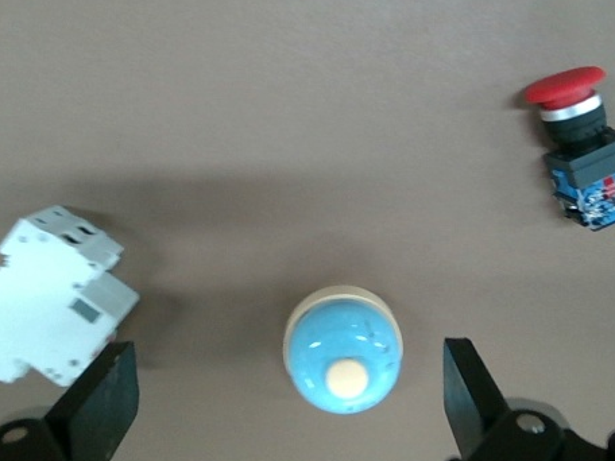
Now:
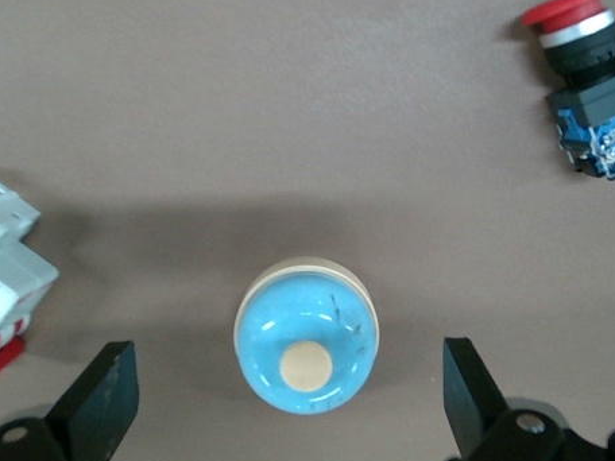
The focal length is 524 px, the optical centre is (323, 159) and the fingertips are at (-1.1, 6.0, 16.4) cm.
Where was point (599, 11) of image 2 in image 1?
[589, 96]
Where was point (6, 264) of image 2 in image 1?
[104, 295]
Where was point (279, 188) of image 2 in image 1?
[321, 227]
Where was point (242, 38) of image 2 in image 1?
[290, 101]
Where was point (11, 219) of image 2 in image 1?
[105, 256]
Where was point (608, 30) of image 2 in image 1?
[596, 111]
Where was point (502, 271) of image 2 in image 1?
[502, 296]
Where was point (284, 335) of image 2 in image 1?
[329, 354]
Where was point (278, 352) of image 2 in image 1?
[324, 366]
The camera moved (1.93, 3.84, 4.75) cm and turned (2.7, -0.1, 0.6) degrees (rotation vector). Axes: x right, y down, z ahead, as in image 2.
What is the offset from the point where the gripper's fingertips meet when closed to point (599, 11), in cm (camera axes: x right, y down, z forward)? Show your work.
Match in image 1: (589, 96)
Lens distortion: small
With the camera's turn undone = (589, 96) rotated by (-2.7, 0.1, -0.6) degrees = (588, 118)
Disparity in y = 118 - 11 = 107 px
Pixels from centre = 118 - 159 = -41 px
Depth = (focal length * move down - pixels from centre * move ahead) / disparity = (524 * 3.84 - (-41) * 4.75) / 107 = (2012.16 - (-194.75)) / 107 = 2206.91 / 107 = 20.6 cm
Right of the camera ~ 11.0 cm
Down from the camera ~ -5.9 cm
Offset = (right, down, depth) - fingertips = (11.0, -5.9, 20.6) - (-1.1, 6.0, 16.4) = (12.1, -11.9, 4.2) cm
Between the fingers? no
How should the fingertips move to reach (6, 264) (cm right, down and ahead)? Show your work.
Match in image 1: (104, 295)
Lens distortion: small
With the camera's turn undone = (104, 295) rotated by (-2.7, 0.1, -0.6) degrees = (104, 324)
Disparity in x = 104 - 6 = 98 px
Pixels from centre = 104 - 323 = -219 px
Depth = (focal length * move right - pixels from centre * move ahead) / disparity = (524 * 1.93 - (-219) * 4.75) / 98 = (1011.32 - (-1040.25)) / 98 = 2051.57 / 98 = 20.9 cm
Right of the camera ~ -12.8 cm
Down from the camera ~ 4.2 cm
Offset = (right, down, depth) - fingertips = (-12.8, 4.2, 20.9) - (-1.1, 6.0, 16.4) = (-11.7, -1.8, 4.5) cm
Between the fingers? no
